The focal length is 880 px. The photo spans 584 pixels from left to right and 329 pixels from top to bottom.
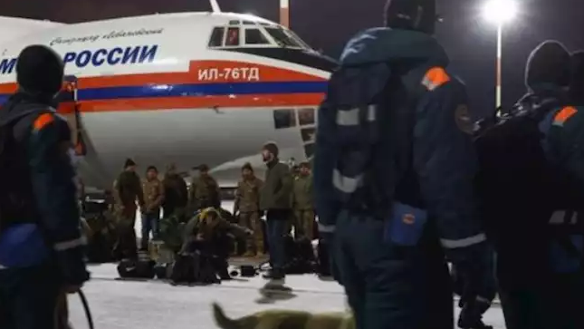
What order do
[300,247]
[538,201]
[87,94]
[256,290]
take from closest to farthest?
[538,201] → [256,290] → [300,247] → [87,94]

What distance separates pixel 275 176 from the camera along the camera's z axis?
10193 millimetres

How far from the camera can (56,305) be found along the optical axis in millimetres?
3243

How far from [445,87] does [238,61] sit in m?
9.61

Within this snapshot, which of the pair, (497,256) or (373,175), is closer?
(373,175)

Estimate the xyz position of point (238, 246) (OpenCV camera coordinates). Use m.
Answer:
(-0.72, 1.09, 11.67)

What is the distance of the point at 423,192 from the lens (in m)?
2.78

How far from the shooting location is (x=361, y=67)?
9.61 feet

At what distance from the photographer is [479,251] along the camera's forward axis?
108 inches

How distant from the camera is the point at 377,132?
2847 millimetres

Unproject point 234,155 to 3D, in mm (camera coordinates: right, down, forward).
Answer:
(-829, -128, 12514)

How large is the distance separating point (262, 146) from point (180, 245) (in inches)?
94.2

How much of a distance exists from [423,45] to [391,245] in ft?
2.16

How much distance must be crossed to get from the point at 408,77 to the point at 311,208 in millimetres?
8756

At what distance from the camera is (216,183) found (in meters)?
12.4

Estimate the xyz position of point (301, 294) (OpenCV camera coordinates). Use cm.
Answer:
(10, 130, 872)

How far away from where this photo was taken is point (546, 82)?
3.57 meters

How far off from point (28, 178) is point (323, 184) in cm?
111

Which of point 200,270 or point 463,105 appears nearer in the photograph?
point 463,105

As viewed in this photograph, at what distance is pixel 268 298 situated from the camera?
8334 mm

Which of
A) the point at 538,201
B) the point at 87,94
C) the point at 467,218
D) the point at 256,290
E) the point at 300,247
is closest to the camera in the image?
the point at 467,218

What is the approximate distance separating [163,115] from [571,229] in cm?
970

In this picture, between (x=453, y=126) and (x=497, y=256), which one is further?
(x=497, y=256)
